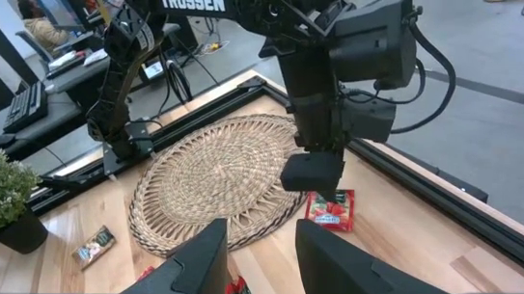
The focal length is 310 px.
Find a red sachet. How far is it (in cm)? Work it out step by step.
Location: (328, 213)
Edges: (306, 210), (352, 210)
Apparent span = 352 - 306 = 46 px
True span ≈ 6.2 cm
Depth = focal length × true span / apparent span = 310 × 6.2 / 46 = 41.8 cm
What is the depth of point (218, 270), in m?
0.08
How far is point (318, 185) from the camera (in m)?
0.33
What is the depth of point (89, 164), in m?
0.78
